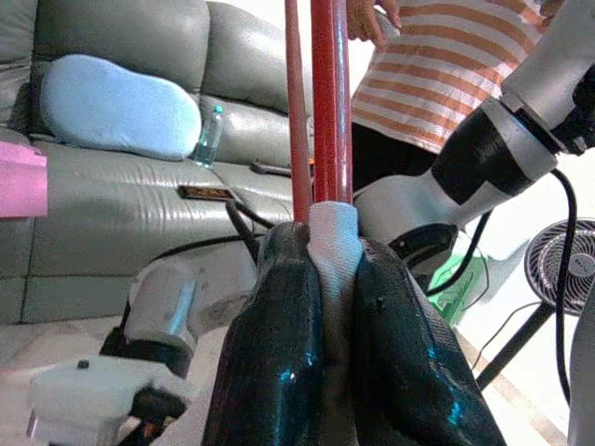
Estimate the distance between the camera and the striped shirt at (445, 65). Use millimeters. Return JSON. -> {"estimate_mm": 852}
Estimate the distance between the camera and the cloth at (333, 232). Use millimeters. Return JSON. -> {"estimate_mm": 78}
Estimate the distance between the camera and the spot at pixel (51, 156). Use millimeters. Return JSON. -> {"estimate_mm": 936}
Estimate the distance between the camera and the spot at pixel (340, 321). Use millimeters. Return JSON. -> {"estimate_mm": 73}
